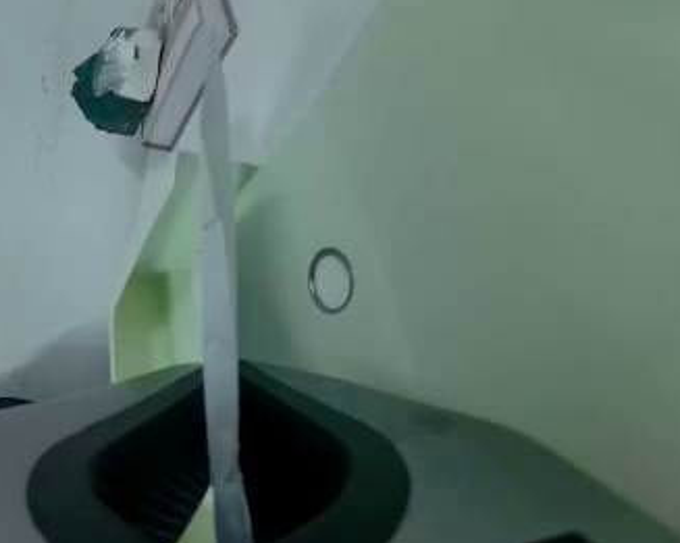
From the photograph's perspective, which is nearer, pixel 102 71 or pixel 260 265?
pixel 260 265

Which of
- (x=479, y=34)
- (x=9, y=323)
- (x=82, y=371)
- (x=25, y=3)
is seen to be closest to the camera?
(x=479, y=34)

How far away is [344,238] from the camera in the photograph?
0.147 metres

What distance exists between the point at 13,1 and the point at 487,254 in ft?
2.051

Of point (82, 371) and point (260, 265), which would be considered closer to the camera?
point (260, 265)

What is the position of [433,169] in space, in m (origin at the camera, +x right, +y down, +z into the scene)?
(0.036, -0.037, 0.118)

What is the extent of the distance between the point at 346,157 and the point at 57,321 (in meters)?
0.560

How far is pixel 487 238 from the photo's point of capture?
0.353 ft

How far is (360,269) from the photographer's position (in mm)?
141

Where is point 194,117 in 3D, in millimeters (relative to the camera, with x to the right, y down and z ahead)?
(-144, -160, 275)

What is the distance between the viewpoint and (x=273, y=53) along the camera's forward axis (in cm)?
18.3

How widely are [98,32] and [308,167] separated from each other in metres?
0.474

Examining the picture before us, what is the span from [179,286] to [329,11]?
10.40 inches

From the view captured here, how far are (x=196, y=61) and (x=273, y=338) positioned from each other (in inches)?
9.95

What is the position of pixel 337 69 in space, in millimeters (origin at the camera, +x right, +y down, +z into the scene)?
(5, -101, 144)

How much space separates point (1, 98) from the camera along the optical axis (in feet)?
0.745

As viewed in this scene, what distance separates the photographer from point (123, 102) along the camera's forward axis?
244mm

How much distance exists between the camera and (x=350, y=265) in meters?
0.144

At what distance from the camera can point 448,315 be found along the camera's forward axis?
117 millimetres

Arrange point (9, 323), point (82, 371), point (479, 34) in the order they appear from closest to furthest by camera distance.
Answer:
point (479, 34), point (9, 323), point (82, 371)

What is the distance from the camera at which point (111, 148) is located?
14.84 inches

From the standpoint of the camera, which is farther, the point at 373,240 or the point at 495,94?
the point at 373,240

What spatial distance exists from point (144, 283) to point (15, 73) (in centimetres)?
39.1
